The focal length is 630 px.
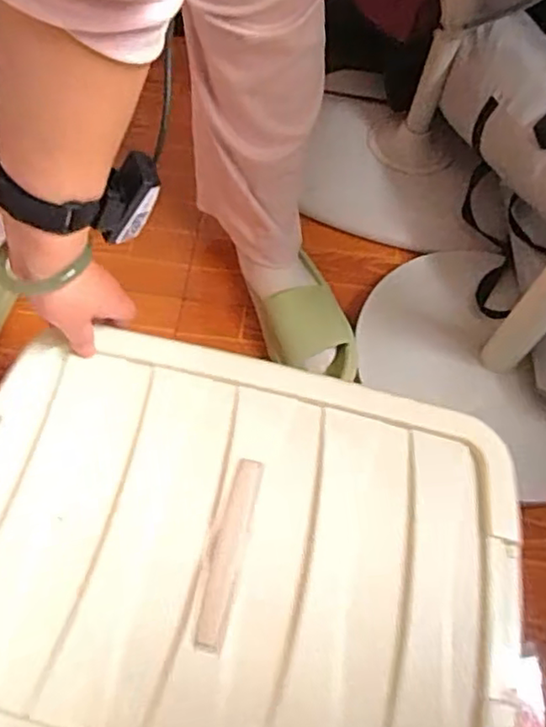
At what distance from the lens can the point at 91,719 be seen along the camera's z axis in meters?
0.448

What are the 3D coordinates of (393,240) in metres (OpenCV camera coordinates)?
(0.182, -0.188, 0.939)

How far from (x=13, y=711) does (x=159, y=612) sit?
111 mm

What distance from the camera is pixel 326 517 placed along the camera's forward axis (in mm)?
533

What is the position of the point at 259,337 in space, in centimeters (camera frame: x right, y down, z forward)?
(-1.8, -3.8, 85.2)

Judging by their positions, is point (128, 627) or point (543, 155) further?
point (543, 155)

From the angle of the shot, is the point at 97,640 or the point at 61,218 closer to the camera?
the point at 61,218

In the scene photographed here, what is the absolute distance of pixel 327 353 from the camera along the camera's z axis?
2.659 feet

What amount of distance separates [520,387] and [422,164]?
40.4 centimetres

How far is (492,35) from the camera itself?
80.8 cm

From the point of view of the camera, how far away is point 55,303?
1.574 feet

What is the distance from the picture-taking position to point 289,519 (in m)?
0.528

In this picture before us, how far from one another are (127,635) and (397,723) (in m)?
0.200

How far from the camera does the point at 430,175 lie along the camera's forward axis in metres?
0.982

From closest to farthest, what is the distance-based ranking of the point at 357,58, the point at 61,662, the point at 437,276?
the point at 61,662
the point at 437,276
the point at 357,58

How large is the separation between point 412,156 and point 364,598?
0.724m

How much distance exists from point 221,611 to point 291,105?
47.2 cm

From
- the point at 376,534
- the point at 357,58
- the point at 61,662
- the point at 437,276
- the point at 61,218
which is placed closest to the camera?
the point at 61,218

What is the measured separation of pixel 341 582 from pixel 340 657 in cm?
5.2

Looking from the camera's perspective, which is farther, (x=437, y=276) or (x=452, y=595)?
(x=437, y=276)

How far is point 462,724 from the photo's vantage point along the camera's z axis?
46.4cm

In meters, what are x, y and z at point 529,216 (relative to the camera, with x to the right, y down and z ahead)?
(0.334, -0.194, 0.808)

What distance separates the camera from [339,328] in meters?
0.807
